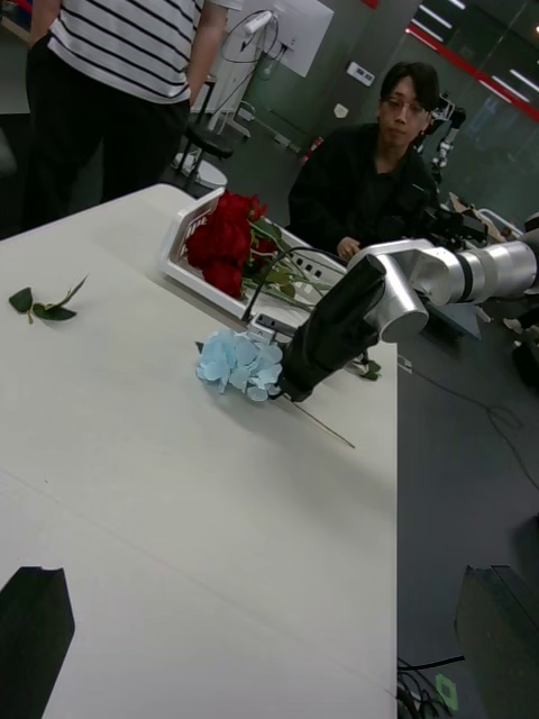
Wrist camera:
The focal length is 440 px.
Q: how big is the blue flower at (257, 367) lengthwise
[A] 265 millimetres [B] 60 millimetres [C] 127 millimetres [D] 29 millimetres
A: C
Q: Please work out how wide the blue flower at (257, 367) is.
[A] 136 millimetres [B] 51 millimetres [C] 31 millimetres [D] 83 millimetres
A: D
Q: Please compare the striped shirt at (152, 51) and the blue flower at (257, 367) and say which is nearer to the camera.
[A] the striped shirt [B] the blue flower
A: B
